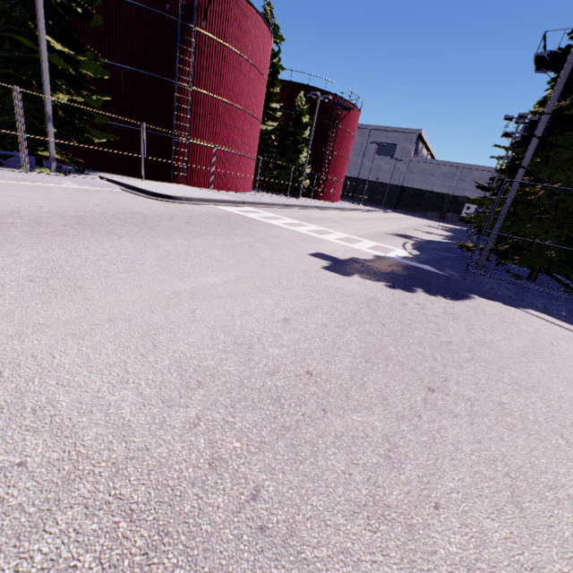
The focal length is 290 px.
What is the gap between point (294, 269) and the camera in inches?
268

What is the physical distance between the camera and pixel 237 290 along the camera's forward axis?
16.3ft

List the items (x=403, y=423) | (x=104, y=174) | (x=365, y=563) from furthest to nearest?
(x=104, y=174), (x=403, y=423), (x=365, y=563)

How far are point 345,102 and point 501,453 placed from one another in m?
41.2

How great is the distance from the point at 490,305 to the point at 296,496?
23.8ft

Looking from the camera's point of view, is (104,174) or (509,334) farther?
(104,174)

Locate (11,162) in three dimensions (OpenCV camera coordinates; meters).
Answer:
(-13.66, -6.15, 14.21)

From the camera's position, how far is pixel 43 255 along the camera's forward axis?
4.77 meters

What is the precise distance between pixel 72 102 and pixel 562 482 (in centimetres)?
2155

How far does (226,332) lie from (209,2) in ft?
71.4

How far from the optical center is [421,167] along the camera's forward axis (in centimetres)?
5891

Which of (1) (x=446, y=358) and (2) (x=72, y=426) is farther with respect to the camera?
(1) (x=446, y=358)

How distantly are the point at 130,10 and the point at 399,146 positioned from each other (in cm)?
5667

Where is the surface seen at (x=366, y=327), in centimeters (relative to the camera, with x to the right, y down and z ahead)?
(128, 65, 457)

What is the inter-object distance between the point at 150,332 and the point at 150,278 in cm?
168

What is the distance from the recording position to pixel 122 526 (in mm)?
1578

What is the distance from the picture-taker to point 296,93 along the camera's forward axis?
33.2m

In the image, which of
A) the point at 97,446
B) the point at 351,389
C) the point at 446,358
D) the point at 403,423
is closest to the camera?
the point at 97,446

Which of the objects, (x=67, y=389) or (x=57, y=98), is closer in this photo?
(x=67, y=389)

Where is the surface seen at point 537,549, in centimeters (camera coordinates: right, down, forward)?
(166, 173, 189)

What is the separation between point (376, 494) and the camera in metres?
2.03

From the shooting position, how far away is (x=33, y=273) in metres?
4.12

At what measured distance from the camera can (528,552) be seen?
1856 millimetres
